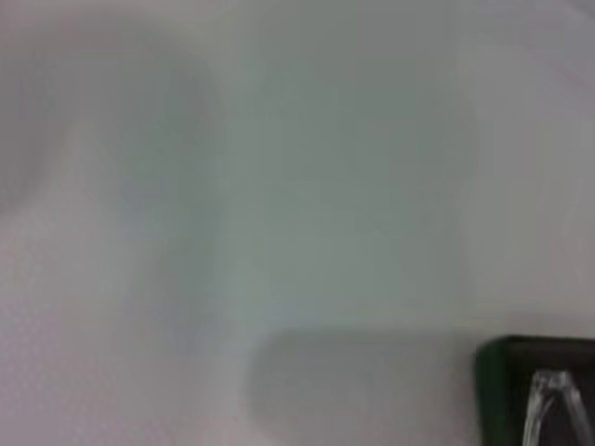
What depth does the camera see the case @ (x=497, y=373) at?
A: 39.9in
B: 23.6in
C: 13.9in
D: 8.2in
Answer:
D
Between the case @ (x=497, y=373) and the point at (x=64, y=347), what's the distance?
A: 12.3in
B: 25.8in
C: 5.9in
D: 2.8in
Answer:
C
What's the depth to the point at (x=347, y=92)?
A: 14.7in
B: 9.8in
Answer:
B
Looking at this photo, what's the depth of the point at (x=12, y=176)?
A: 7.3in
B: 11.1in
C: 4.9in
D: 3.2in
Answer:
A
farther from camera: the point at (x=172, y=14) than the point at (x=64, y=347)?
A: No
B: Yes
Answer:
B
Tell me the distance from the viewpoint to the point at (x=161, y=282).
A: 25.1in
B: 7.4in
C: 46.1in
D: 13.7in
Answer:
B
